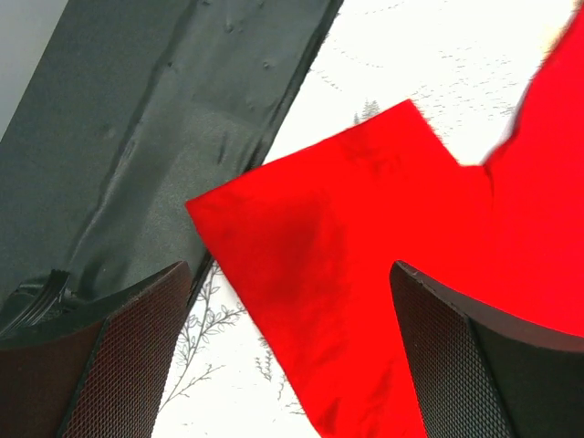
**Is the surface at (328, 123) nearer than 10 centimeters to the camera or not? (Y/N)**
N

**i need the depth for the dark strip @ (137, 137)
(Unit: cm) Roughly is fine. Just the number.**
19

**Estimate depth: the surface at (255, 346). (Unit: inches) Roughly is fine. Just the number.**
8

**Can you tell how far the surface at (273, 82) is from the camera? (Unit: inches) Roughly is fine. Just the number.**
8

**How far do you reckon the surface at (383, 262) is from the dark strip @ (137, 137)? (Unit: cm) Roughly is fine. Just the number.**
15

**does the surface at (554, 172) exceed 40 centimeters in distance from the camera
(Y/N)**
N

